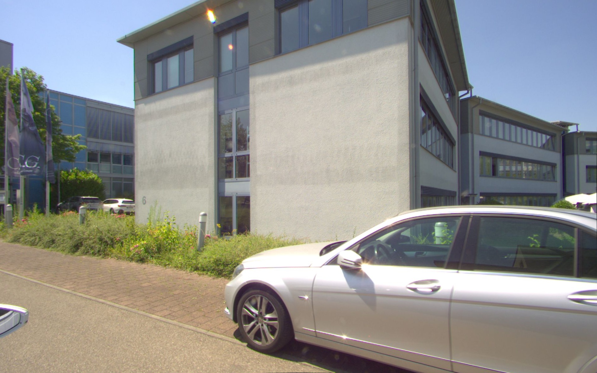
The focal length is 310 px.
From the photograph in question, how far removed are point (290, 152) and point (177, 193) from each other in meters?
6.27

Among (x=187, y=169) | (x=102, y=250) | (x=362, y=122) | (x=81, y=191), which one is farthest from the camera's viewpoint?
(x=81, y=191)

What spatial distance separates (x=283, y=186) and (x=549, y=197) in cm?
3538

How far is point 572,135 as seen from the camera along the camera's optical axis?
36073mm

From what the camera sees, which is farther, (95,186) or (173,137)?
(95,186)

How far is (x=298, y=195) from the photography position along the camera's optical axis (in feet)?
33.8

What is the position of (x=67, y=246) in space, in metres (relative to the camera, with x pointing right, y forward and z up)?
(-6.13, 8.08, -1.37)

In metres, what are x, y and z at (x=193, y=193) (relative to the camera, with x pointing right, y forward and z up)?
(-4.51, 13.10, -0.05)

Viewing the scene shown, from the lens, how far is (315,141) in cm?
995

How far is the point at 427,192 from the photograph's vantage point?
10590 millimetres

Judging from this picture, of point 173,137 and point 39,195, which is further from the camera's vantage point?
point 39,195

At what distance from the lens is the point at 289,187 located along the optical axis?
1047 cm

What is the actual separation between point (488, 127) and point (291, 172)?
22.5m

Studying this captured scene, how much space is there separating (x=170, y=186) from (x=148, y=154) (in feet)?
7.60

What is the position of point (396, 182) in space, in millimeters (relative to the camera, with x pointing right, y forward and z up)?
(2736, 8534, 247)

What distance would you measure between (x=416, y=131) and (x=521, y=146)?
87.9 feet

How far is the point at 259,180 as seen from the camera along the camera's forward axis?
11.2 metres

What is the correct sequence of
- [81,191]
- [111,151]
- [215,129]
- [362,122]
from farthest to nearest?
[111,151] → [81,191] → [215,129] → [362,122]

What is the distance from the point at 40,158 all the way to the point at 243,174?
26.7 ft

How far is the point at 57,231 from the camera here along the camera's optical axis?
9.12 metres

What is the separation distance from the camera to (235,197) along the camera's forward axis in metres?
12.0

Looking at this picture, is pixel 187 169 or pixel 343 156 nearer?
pixel 343 156

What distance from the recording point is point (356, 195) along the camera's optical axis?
920 centimetres
